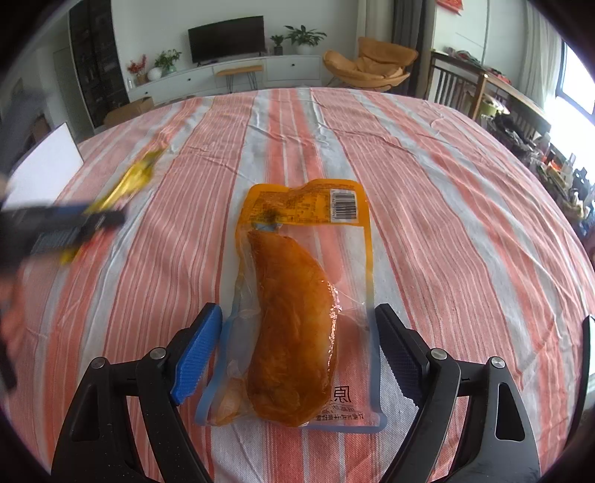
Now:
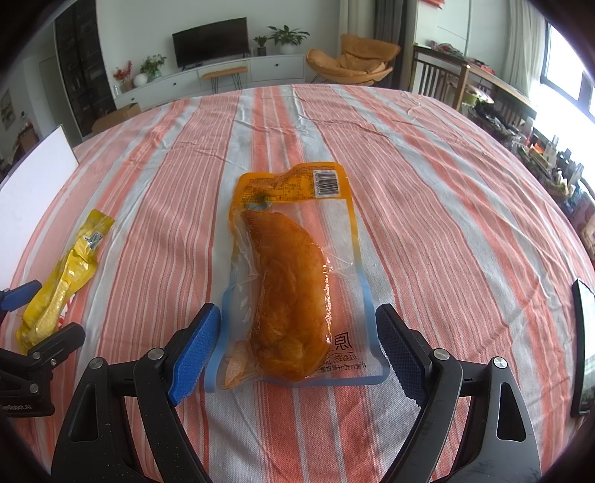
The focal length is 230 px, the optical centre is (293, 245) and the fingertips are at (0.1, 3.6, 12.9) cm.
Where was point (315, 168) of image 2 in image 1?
[332, 186]
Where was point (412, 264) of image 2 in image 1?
[437, 310]
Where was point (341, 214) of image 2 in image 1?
[357, 245]
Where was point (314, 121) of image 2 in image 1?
[335, 131]
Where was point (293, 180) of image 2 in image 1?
[308, 199]
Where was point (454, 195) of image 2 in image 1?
[481, 225]
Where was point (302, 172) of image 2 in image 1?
[318, 191]
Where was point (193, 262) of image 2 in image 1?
[198, 296]
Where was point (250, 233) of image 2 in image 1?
[255, 259]
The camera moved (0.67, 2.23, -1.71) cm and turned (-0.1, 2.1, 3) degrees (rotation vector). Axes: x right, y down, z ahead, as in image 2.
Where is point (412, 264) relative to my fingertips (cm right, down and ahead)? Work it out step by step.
In image 1: (437, 310)
Lens distortion: too large to triangulate
Depth by eye ≈ 13.6 cm
Right of the camera ≈ 7.8 cm
Down from the camera ≈ 1.2 cm
Offset = (right, down, depth) − fingertips = (7.8, 1.2, 13.6) − (0.1, 3.6, 12.9) = (7.7, -2.4, 0.7) cm
Between the fingers? no
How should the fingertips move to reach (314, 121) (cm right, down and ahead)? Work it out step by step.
In image 1: (335, 131)
Lens distortion: too large to triangulate
Depth by eye ≈ 27.3 cm
Right of the camera ≈ 2.8 cm
Down from the camera ≈ -16.6 cm
Offset = (right, down, depth) − fingertips = (2.8, -16.6, 27.3) − (0.1, 3.6, 12.9) = (2.7, -20.2, 14.4) cm
Between the fingers? no
